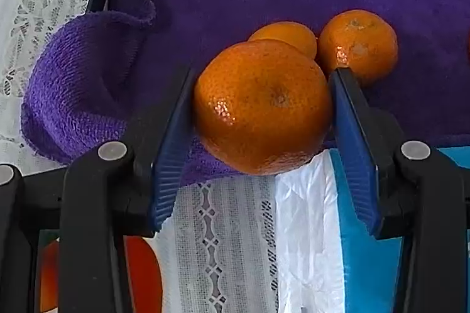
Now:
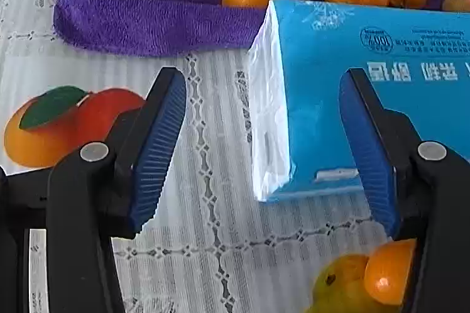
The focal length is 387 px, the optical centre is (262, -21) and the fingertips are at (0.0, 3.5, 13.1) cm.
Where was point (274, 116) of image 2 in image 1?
[319, 295]
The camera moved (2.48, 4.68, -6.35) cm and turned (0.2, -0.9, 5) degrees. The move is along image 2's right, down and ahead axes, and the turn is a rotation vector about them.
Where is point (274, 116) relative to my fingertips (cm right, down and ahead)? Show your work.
Same point in image 1: (319, 295)
Lens distortion: too large to triangulate
Depth ≈ 15.0 cm
Right of the camera ≈ 0.5 cm
Down from the camera ≈ 5.6 cm
Offset = (right, down, depth) - fingertips = (0.5, 5.6, 15.0) - (0.0, 3.5, 13.1) = (0.5, 2.1, 1.9) cm
Between the fingers? no
